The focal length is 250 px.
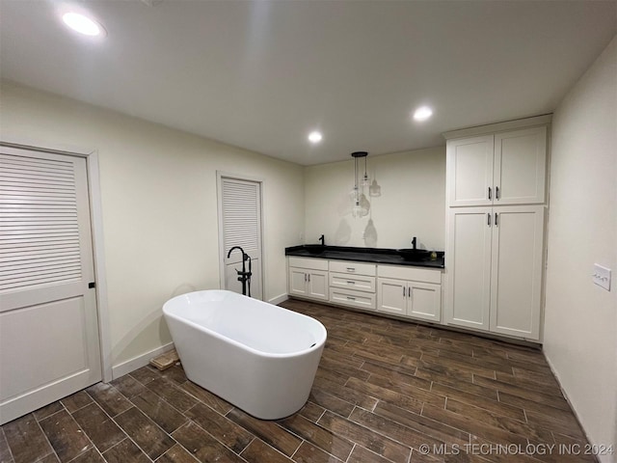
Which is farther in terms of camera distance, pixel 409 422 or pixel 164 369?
pixel 164 369

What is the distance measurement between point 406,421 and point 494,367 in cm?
124

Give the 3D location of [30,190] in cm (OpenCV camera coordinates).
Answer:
(-212, -31, 188)

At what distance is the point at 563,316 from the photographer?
2.04 meters

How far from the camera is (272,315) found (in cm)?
250

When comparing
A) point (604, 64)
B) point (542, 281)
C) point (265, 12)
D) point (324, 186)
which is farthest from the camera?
point (324, 186)

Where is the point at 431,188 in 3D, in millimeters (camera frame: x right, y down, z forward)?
(1830, -639, 3676)

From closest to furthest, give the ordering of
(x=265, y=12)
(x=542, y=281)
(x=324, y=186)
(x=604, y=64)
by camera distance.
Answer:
(x=265, y=12) → (x=604, y=64) → (x=542, y=281) → (x=324, y=186)

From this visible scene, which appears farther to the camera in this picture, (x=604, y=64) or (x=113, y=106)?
(x=113, y=106)

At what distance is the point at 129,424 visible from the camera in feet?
5.81

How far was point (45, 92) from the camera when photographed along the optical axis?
1.90 m

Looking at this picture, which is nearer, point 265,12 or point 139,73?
point 265,12

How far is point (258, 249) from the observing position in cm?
389

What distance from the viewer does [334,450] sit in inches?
61.0

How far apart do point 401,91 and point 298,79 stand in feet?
2.71

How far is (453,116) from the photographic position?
8.06 feet

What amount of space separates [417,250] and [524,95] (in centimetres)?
218

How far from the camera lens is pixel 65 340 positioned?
2.07 meters

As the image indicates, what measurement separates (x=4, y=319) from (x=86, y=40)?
200 cm

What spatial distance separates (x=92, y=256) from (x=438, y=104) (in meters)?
3.35

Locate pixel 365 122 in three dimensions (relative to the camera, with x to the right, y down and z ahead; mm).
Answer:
(610, -1154, 2627)

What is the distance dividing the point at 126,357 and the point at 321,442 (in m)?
1.99

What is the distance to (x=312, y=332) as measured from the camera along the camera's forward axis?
6.81 ft
